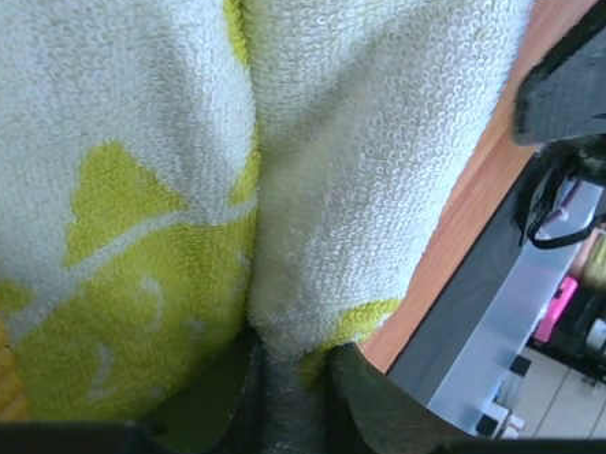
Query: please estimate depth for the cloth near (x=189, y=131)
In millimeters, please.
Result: 95 millimeters.
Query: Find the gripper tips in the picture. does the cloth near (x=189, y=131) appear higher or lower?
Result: Higher.
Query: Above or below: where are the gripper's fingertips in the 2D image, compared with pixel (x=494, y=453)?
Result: Above.
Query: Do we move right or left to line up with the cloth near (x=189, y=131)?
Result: Left.
